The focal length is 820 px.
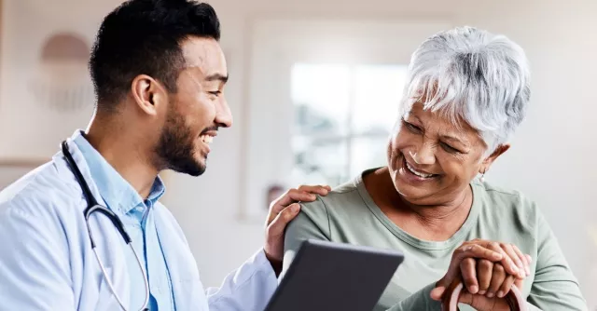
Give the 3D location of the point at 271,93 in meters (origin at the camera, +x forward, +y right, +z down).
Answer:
(4.28, -0.14, -0.32)

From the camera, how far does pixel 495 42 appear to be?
1.71m

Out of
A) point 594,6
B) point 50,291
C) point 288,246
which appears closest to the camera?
point 50,291

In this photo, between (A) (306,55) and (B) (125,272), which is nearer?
(B) (125,272)

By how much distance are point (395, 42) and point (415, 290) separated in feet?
9.14

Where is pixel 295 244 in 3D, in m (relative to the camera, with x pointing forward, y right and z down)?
(1.61, -0.01, 0.17)

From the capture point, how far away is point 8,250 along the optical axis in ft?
4.11

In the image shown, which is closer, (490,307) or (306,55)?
(490,307)

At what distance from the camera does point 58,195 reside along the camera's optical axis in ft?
4.40

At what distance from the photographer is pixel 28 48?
4.41 metres

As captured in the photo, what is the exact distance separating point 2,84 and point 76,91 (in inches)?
16.0

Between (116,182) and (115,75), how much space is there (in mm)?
200

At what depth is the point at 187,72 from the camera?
153 centimetres

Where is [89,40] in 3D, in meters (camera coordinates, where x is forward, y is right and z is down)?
(4.38, -1.12, -0.62)

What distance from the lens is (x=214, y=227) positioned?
4281 millimetres

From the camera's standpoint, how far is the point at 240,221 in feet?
14.0

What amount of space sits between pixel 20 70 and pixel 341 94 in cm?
173

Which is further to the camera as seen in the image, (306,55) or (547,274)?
(306,55)

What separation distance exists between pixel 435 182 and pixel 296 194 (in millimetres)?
289

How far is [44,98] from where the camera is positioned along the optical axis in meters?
4.39

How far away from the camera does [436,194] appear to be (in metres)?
1.70

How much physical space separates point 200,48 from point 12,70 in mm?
3156

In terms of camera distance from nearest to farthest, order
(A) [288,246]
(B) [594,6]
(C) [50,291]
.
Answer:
(C) [50,291] < (A) [288,246] < (B) [594,6]
